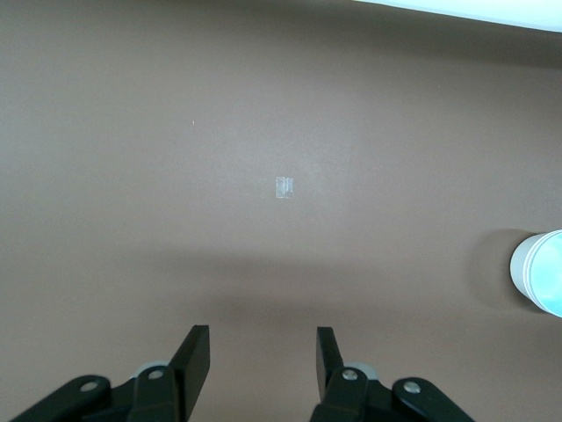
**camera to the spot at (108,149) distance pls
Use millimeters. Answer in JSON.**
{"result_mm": 480}

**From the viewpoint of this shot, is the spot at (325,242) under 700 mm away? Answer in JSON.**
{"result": true}

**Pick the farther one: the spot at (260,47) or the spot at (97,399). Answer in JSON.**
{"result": "spot at (260,47)"}

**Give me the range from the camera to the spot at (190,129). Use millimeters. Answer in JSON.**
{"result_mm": 481}

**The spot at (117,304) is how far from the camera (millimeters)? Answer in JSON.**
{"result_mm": 491}

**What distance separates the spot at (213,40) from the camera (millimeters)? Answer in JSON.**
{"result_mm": 476}

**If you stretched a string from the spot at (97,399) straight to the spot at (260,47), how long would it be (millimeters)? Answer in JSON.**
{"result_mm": 477}

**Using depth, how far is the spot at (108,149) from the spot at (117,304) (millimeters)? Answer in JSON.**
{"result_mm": 224}

